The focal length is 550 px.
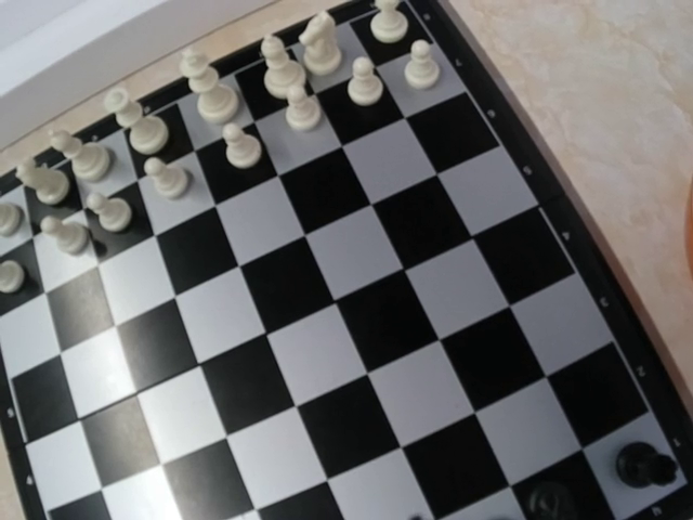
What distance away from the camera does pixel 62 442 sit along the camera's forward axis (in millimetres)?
226

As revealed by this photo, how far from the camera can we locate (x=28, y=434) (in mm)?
229

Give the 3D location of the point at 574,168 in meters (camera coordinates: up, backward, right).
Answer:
(0.043, -0.246, 0.109)

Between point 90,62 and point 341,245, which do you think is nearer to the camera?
point 341,245

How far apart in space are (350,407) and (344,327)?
0.03 meters

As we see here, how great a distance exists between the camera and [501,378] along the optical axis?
20.9cm

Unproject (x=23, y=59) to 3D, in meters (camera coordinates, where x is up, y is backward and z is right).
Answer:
(0.128, -0.312, -0.203)

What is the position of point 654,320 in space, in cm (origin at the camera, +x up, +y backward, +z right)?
(-2.6, -22.2, 13.7)

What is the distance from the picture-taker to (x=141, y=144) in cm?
25.4

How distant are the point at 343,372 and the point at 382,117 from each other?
115 millimetres

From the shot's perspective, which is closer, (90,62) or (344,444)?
(344,444)

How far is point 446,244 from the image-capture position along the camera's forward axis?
0.745 feet

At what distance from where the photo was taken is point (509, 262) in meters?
0.22

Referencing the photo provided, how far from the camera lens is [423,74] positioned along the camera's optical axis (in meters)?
0.24

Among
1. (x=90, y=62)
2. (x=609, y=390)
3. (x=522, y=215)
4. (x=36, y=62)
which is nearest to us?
(x=609, y=390)

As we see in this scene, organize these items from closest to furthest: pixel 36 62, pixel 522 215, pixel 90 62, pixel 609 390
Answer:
pixel 609 390 → pixel 522 215 → pixel 90 62 → pixel 36 62

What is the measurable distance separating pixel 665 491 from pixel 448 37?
0.22 m

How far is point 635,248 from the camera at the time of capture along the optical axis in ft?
0.76

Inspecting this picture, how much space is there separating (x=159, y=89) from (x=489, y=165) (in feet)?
0.55

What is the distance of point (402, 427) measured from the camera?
20.9cm

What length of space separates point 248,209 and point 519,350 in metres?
0.13

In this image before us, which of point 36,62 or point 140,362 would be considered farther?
point 36,62

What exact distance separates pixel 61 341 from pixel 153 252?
0.06 m
